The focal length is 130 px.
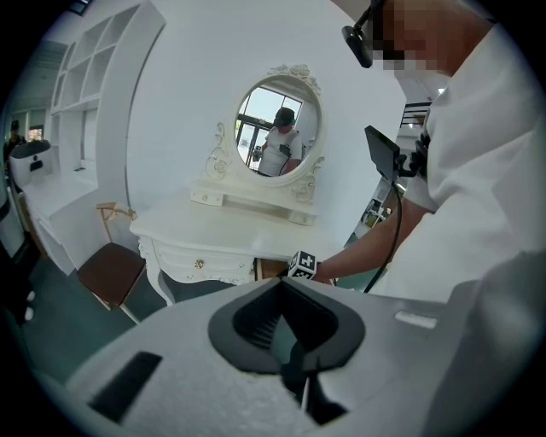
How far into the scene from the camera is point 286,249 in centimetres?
52.5

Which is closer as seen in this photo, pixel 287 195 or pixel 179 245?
pixel 179 245

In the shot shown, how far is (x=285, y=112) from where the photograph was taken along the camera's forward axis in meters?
0.600

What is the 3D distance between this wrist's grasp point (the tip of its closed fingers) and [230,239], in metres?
0.404

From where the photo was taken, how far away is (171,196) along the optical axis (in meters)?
0.579

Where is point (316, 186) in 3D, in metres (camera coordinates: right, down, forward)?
(0.274, -0.206, 0.813)

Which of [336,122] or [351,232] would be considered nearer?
[336,122]

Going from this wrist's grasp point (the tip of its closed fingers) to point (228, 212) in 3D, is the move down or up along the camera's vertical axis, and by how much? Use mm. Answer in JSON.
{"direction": "up", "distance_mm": 82}

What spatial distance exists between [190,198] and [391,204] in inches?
244.93

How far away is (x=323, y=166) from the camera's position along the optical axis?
29.75 inches

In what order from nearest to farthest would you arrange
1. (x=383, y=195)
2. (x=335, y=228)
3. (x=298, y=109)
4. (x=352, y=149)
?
1. (x=298, y=109)
2. (x=352, y=149)
3. (x=335, y=228)
4. (x=383, y=195)

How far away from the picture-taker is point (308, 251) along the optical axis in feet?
1.852

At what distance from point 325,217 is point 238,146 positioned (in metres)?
0.767

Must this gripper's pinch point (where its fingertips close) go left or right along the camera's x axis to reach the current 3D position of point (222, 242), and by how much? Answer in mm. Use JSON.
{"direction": "left", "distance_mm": 199}

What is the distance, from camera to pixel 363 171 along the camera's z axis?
0.820 meters

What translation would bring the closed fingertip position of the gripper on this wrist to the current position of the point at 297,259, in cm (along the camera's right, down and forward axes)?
(5.7, 6.9, 25.8)

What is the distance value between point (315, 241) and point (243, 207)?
0.443 metres

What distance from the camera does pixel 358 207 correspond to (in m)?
0.967

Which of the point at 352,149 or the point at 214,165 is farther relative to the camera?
the point at 352,149

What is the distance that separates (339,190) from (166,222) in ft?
3.333

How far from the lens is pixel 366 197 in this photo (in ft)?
3.062

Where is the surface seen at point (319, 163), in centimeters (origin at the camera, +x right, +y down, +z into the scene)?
(27.2, -33.5, 73.7)

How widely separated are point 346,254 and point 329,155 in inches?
25.44

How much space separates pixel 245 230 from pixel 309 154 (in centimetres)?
56.4

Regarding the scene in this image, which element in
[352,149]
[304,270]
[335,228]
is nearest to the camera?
[304,270]

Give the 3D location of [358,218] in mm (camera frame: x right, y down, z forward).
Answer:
(736, 3, 1021)

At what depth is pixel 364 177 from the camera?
0.845 metres
